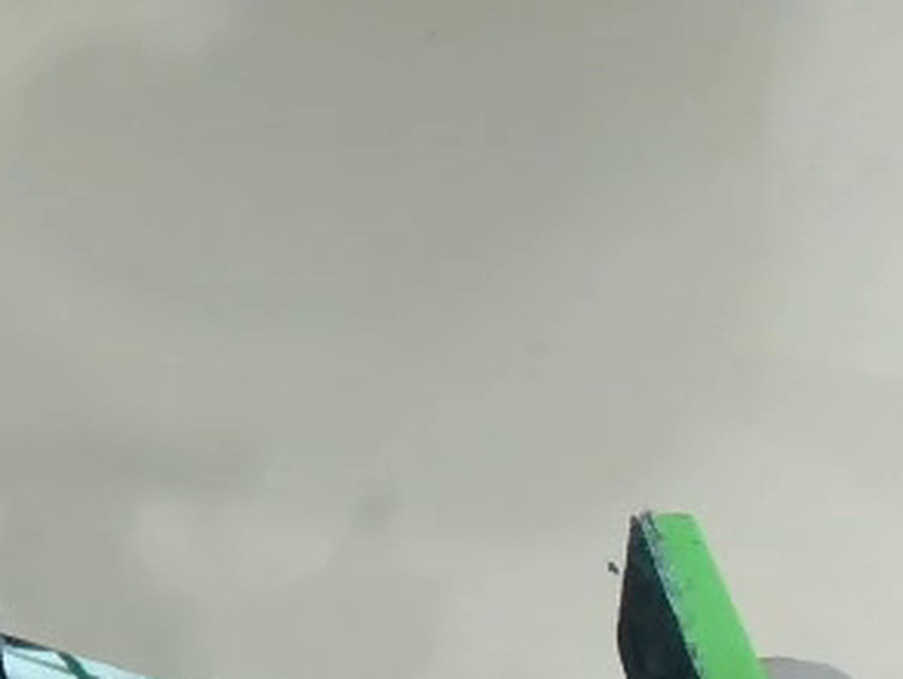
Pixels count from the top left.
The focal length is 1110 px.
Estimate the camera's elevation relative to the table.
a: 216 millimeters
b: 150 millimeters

a

